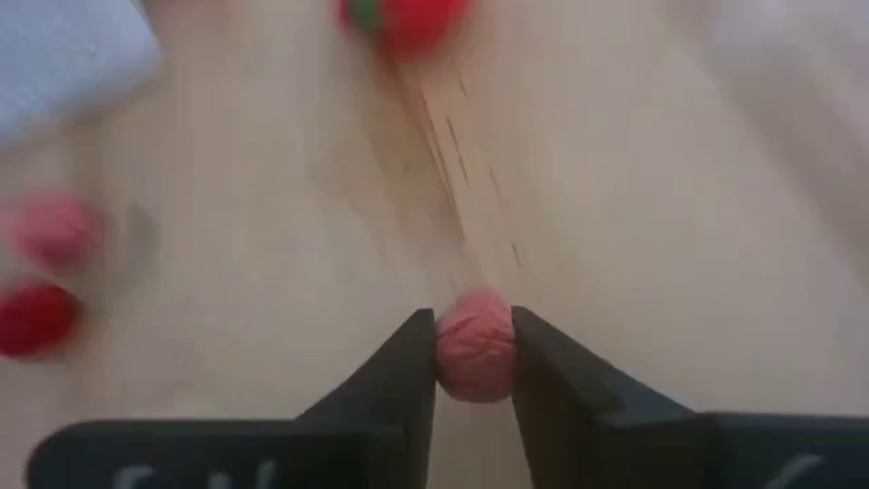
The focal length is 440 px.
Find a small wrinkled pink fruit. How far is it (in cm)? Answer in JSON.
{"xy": [474, 356], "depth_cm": 9.2}
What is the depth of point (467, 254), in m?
0.149
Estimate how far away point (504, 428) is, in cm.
12.6
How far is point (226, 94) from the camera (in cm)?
18.8
